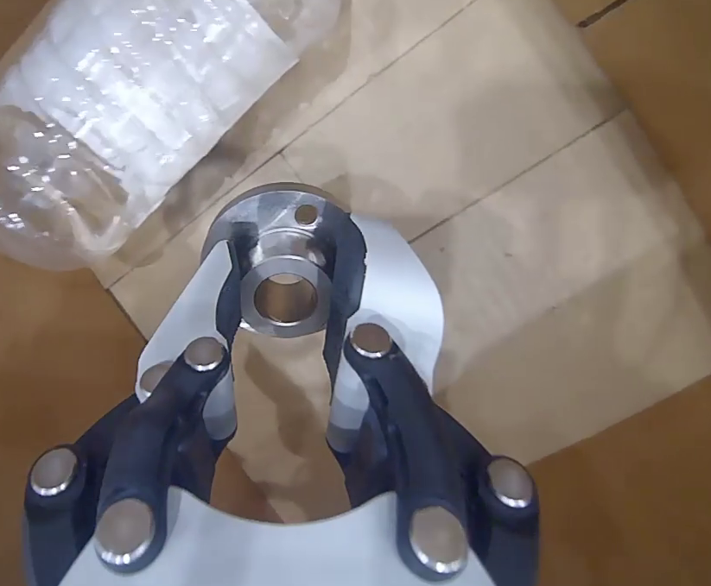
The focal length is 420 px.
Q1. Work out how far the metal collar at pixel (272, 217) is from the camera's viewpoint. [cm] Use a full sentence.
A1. Along the camera's viewing axis, the metal collar at pixel (272, 217) is 12.1 centimeters out.

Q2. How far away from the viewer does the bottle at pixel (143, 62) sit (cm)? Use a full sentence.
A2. The camera sees the bottle at pixel (143, 62) at a depth of 11.1 centimeters.

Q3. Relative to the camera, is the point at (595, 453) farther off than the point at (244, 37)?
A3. Yes.

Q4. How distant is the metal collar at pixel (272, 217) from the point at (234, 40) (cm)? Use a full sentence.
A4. Between the point at (234, 40) and the metal collar at pixel (272, 217), the distance is 5.7 centimeters.

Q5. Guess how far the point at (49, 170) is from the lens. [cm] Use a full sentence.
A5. The point at (49, 170) is at a depth of 12.3 centimeters.

